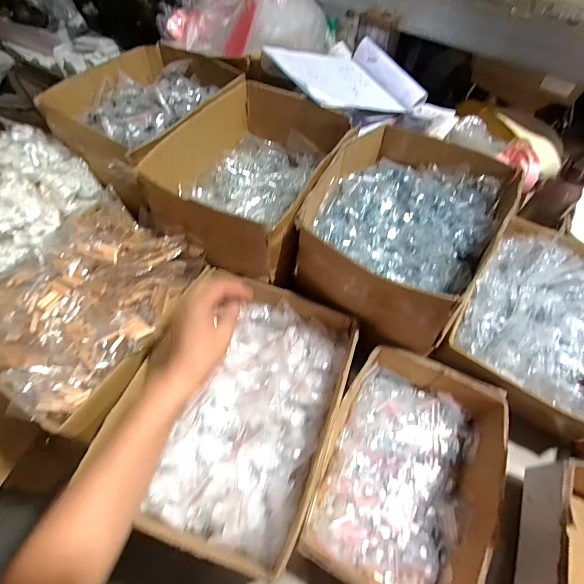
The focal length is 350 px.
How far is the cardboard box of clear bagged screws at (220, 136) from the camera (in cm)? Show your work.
Edges: (280, 88), (210, 263)
True size ≈ 33.1 cm
Apparent size = √((280 - 210)² + (263 - 88)²) = 188 px
Depth = focal length × true size / apparent size = 350 × 33.1 / 188 = 61.6 cm
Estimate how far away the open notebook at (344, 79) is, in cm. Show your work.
Edges: (262, 47), (426, 96)
True size ≈ 36.6 cm
Apparent size = √((426 - 262)² + (96 - 47)²) = 171 px
Depth = focal length × true size / apparent size = 350 × 36.6 / 171 = 74.9 cm
